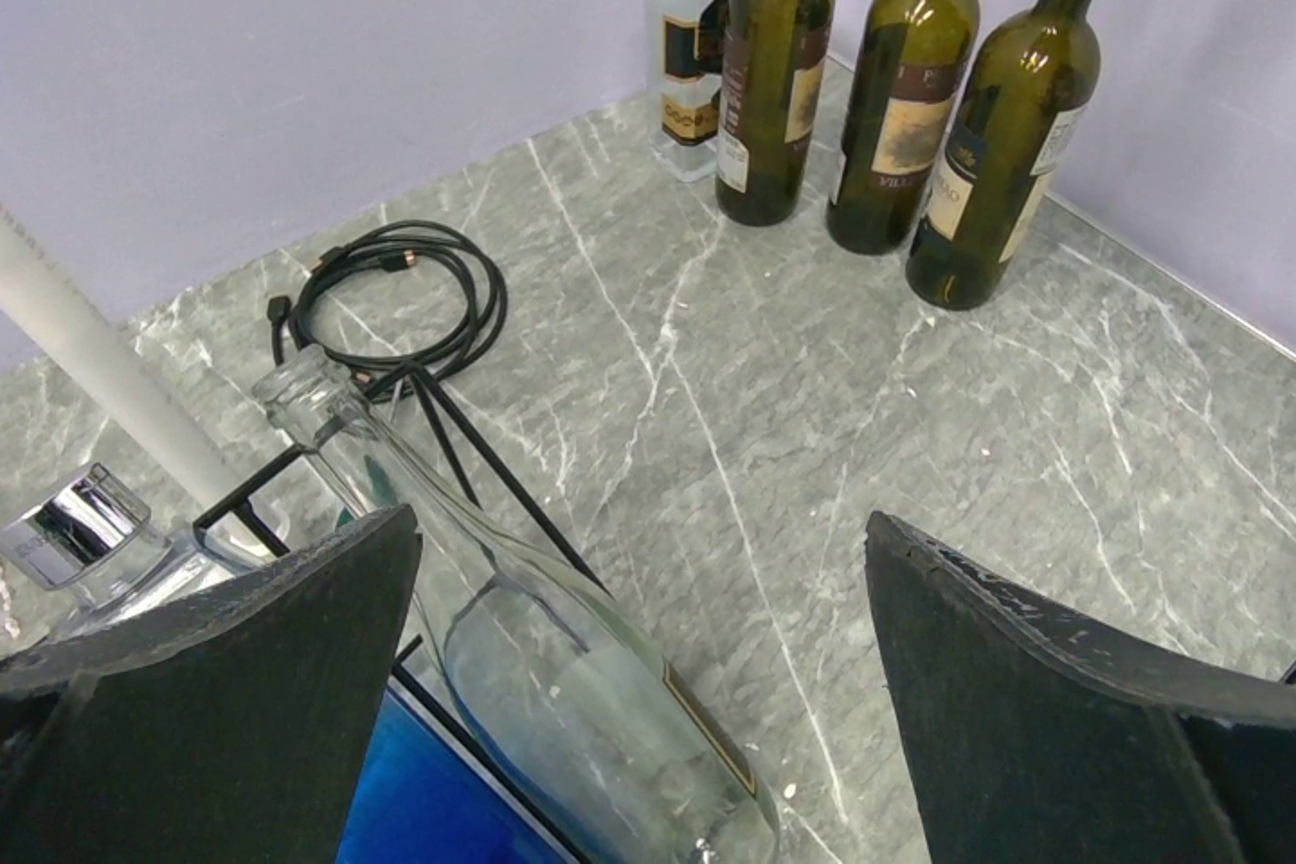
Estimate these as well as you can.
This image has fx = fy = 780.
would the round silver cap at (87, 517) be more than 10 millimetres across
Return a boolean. True
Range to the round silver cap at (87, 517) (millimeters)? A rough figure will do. 218 millimetres.
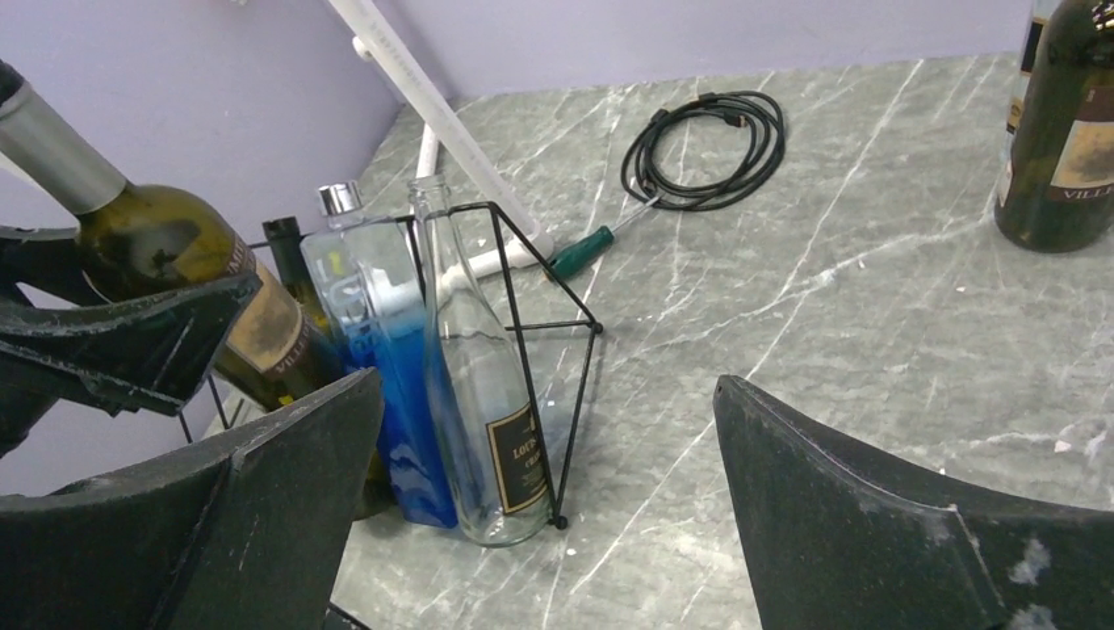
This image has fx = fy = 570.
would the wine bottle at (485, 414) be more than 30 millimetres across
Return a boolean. True
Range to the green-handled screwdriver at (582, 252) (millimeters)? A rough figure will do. 625 millimetres.
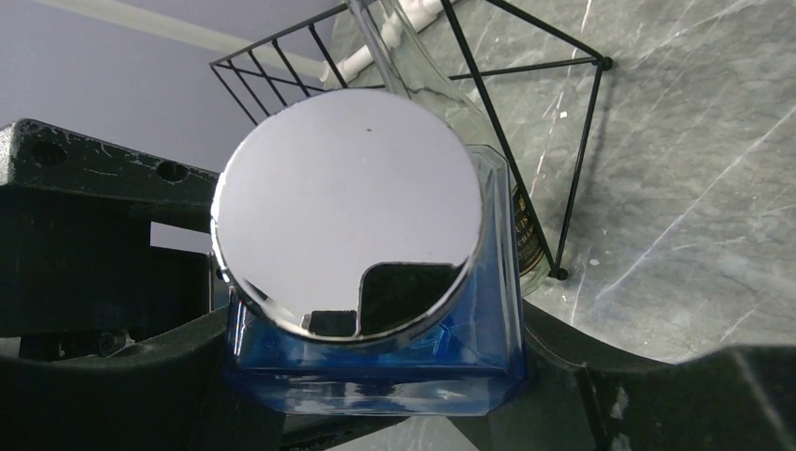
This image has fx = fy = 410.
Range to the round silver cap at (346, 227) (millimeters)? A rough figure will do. 73 millimetres.
